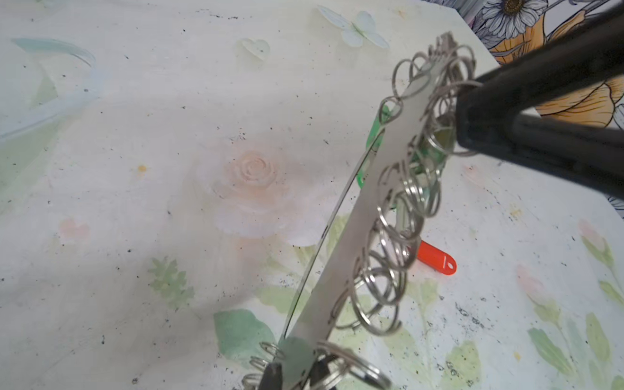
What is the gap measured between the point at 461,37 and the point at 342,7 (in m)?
0.28

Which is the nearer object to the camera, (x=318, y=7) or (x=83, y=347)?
(x=83, y=347)

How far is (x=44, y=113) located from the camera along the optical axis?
22.0 cm

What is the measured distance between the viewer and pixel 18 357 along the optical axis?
15.3cm

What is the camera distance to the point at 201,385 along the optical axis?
181mm

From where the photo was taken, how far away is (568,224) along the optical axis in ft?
1.45

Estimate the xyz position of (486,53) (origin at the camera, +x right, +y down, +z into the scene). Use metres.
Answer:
(0.336, -0.256, 0.638)

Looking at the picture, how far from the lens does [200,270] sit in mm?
212

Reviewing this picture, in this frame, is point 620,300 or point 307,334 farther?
point 620,300

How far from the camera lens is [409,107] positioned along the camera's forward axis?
0.357 ft

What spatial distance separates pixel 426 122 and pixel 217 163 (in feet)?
0.64

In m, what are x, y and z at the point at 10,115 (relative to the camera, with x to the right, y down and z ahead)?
(-0.208, -0.051, 0.210)

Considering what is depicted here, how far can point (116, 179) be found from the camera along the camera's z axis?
0.717 feet

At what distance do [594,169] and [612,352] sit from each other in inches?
15.19

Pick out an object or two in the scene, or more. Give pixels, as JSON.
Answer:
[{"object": "keyring", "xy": [354, 246]}]

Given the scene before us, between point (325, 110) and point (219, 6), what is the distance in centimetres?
17.0

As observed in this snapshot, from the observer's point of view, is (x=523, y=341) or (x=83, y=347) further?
(x=523, y=341)

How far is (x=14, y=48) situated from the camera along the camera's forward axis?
23.6 cm
